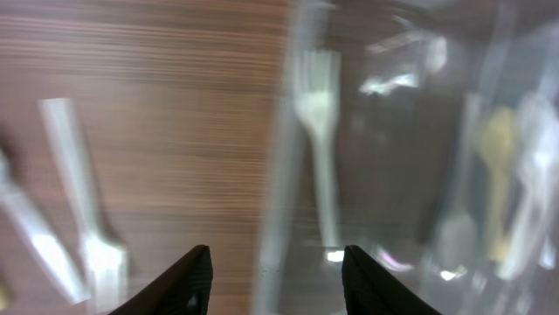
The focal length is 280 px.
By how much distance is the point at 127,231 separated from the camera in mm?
233

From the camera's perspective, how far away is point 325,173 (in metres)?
0.24

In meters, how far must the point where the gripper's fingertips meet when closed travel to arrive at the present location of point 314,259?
0.18

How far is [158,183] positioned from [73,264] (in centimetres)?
10.2

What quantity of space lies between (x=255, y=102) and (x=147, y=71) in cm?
8.1

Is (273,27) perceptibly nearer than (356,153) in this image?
Yes

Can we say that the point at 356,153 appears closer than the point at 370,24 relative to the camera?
No

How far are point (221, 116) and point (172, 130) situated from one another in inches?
1.53

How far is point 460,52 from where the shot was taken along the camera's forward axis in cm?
23.2

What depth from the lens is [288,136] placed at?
231mm

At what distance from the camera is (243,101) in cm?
21.9

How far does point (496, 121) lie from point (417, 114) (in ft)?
0.26

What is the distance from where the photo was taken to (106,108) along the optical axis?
8.15 inches

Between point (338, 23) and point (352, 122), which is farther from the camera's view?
point (352, 122)

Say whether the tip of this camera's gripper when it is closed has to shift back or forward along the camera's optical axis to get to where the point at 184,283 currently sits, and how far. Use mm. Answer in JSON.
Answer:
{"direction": "back", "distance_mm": 25}

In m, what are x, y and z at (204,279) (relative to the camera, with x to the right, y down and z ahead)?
(-0.023, 0.038, 0.088)

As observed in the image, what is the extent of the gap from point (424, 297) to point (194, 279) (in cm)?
30.1

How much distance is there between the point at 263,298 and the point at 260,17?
0.799 feet

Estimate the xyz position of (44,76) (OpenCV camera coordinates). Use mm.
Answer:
(-165, -57, 196)

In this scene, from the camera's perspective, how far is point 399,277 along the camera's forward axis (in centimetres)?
28.4

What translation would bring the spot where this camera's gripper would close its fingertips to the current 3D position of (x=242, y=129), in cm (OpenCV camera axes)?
(-2.9, -5.7, 12.9)

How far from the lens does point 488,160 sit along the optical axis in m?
0.26

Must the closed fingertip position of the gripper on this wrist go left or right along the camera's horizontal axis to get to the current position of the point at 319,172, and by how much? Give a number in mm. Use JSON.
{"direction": "right", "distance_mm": 34}

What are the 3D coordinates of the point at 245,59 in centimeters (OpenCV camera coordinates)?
(-2.6, -7.4, 21.1)

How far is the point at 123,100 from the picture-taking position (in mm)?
207
